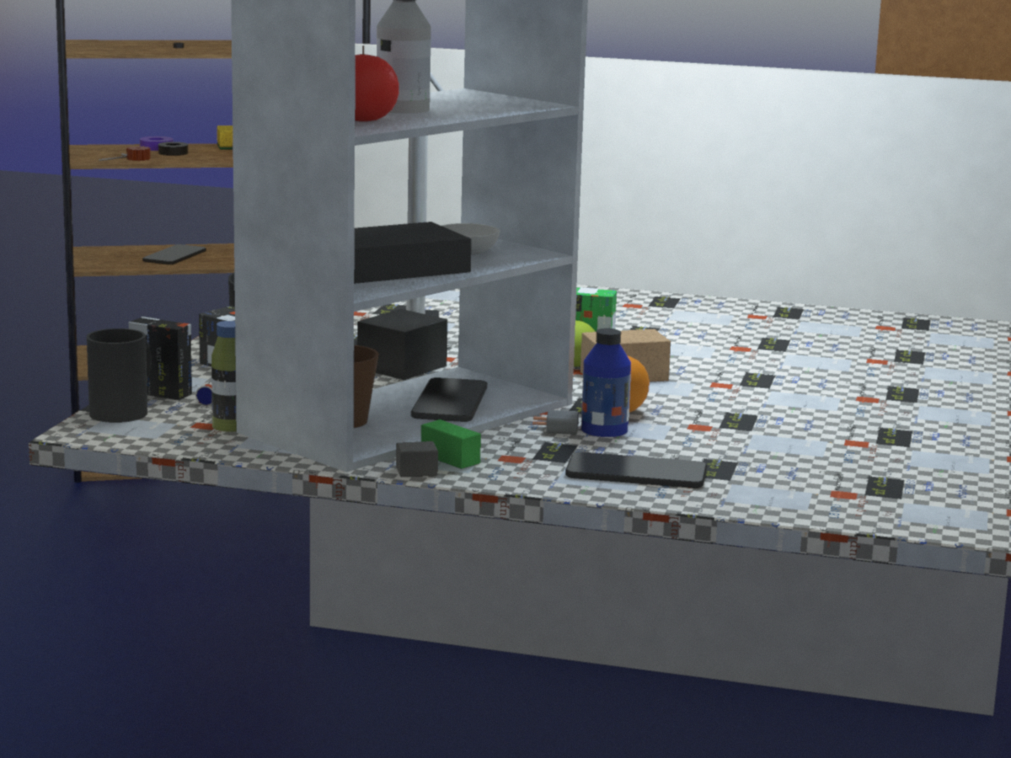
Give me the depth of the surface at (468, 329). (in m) 2.53 m.
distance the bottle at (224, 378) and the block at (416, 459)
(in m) 0.28 m.
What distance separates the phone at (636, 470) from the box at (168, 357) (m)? 0.62 m.
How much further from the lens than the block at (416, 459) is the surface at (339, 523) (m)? 1.13 m.
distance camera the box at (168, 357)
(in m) 2.39 m.
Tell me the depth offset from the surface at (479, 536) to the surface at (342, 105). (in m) -1.17 m.
